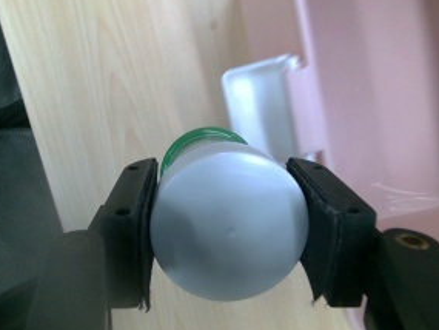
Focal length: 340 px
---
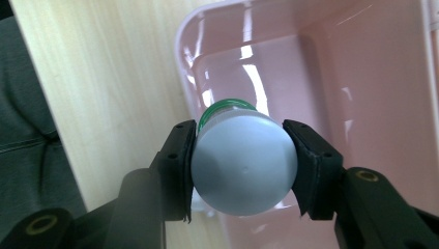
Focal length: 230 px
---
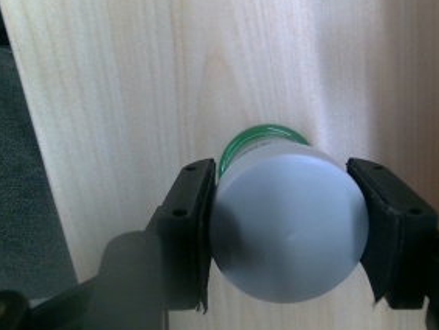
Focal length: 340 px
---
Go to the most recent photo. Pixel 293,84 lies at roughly 12.6 cm from the camera.
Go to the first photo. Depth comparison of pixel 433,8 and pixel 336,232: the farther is pixel 433,8.
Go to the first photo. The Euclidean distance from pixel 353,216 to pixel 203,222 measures 3.3 cm.
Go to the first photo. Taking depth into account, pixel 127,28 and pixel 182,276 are 20.7 cm apart.
